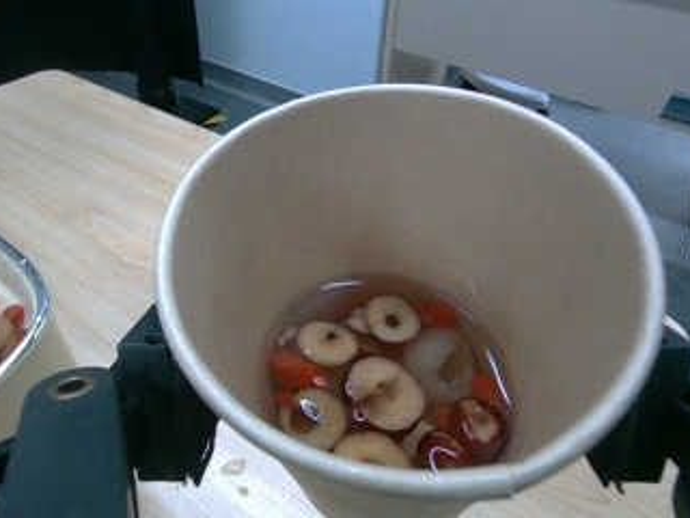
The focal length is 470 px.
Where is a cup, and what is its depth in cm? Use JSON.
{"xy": [410, 314], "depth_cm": 13.2}
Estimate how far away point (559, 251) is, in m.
0.090
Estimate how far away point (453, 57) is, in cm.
138.5
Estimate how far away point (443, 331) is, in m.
0.127
